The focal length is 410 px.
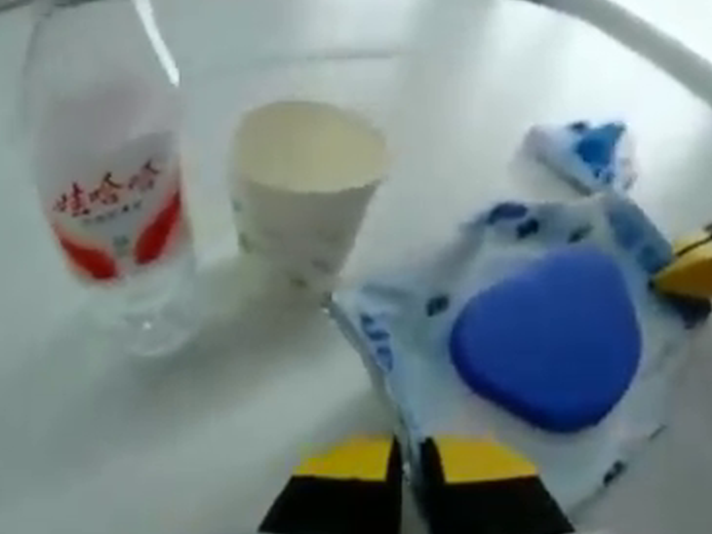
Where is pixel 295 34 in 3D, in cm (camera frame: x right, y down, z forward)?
(-8.6, -29.6, 46.8)

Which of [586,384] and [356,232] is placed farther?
[356,232]

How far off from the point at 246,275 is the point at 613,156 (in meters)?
0.41

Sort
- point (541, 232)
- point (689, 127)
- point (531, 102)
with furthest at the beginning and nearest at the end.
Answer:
point (689, 127)
point (531, 102)
point (541, 232)

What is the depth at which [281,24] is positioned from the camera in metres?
0.49

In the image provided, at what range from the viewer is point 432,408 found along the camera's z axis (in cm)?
12.5

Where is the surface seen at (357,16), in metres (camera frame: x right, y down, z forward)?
(-0.008, -0.395, 0.570)

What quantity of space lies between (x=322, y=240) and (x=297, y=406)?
73mm

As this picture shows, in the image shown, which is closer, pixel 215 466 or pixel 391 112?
pixel 215 466

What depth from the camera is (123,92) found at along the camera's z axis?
0.297ft

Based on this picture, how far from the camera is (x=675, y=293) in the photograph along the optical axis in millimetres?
182

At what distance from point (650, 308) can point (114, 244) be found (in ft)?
0.81

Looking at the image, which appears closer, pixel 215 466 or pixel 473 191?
pixel 215 466

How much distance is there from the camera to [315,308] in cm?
20.9

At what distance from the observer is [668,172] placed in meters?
0.45

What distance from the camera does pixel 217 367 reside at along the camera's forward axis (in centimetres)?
17.8

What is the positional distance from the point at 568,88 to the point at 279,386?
25.16 inches

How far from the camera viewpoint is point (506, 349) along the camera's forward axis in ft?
0.45

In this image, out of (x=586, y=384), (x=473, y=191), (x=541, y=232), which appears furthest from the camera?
(x=473, y=191)

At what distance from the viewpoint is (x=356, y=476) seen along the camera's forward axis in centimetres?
9.1

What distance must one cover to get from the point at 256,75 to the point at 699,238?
39.5 cm

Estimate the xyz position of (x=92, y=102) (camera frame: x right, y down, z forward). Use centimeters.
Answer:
(-7.0, -4.1, 8.5)

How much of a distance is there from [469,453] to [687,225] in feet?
1.47
